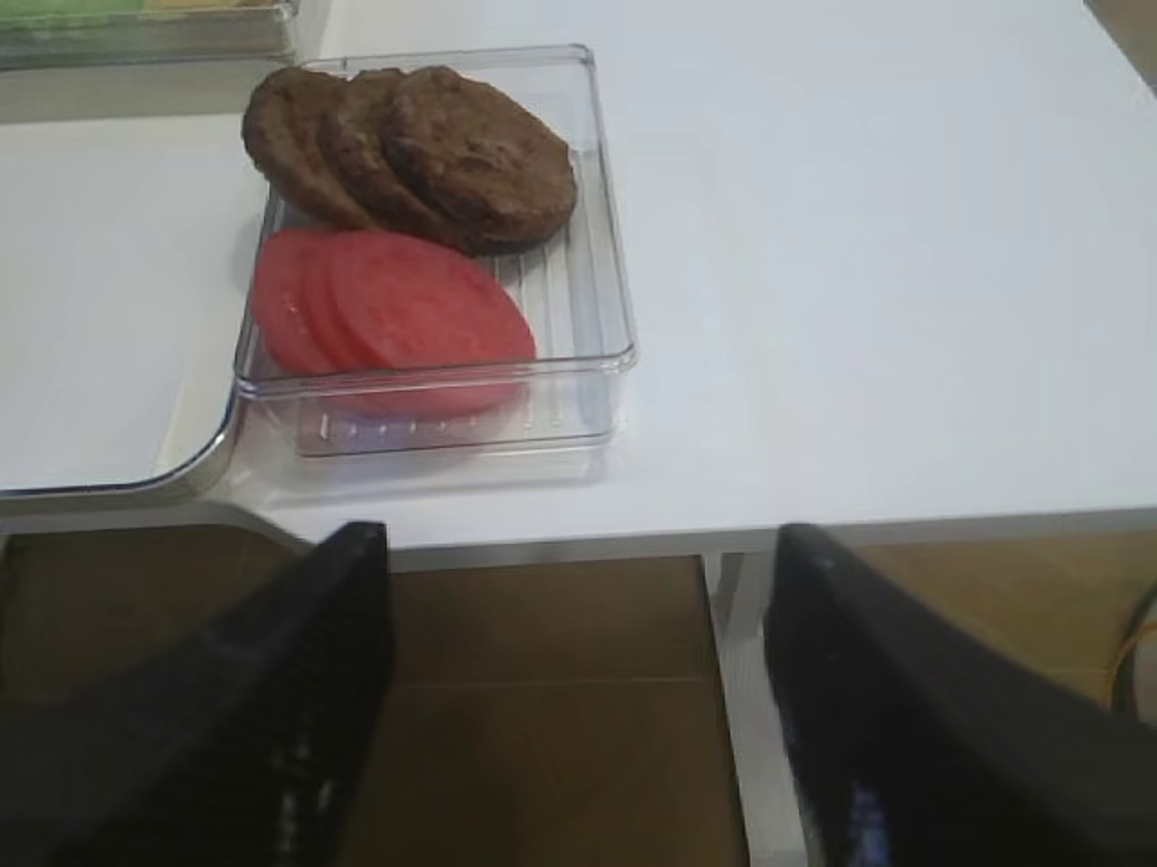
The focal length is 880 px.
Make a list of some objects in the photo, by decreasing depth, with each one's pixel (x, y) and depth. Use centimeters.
1. metal tray: [131, 210]; 41.0 cm
2. clear container: [570, 289]; 37.8 cm
3. brown cooked patty: [467, 149]; 37.1 cm
4. brown cooked patty: [349, 138]; 34.7 cm
5. brown cooked patty: [281, 120]; 34.5 cm
6. red raw patty: [404, 302]; 31.9 cm
7. red raw patty: [288, 270]; 31.3 cm
8. red raw patty: [329, 333]; 29.9 cm

